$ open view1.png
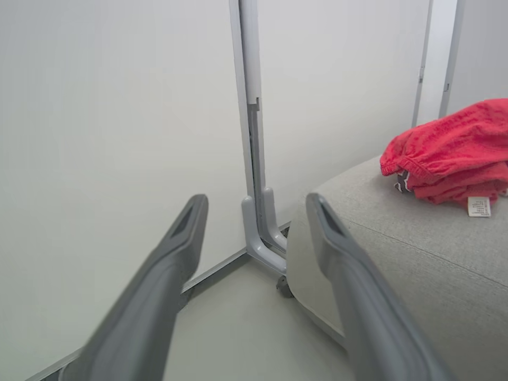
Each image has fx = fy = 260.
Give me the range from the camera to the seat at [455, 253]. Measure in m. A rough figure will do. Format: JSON {"answer_m": 0.31}
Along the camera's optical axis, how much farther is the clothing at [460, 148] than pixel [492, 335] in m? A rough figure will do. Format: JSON {"answer_m": 0.07}
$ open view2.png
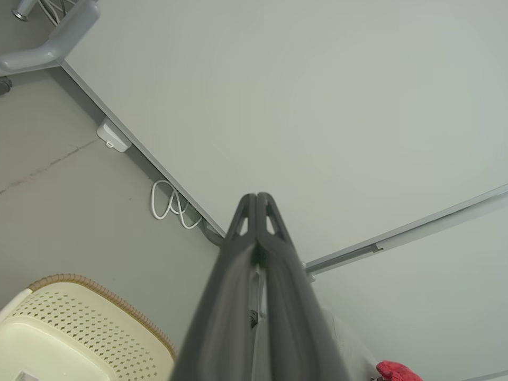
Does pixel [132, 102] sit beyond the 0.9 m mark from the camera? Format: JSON {"answer": false}
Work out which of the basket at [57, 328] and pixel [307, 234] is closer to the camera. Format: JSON {"answer": "basket at [57, 328]"}
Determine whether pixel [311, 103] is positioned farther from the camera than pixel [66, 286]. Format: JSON {"answer": true}
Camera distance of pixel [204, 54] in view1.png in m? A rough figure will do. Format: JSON {"answer_m": 0.53}
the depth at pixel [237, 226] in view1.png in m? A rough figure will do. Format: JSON {"answer_m": 0.74}
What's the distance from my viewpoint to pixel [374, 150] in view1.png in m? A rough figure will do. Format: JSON {"answer_m": 1.15}
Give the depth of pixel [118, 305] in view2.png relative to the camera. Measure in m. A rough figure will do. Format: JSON {"answer_m": 0.42}
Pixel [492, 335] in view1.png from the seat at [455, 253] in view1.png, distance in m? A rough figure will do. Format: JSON {"answer_m": 0.09}
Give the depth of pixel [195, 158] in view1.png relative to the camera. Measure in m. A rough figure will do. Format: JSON {"answer_m": 0.59}
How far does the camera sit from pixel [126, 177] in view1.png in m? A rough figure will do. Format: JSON {"answer_m": 0.50}
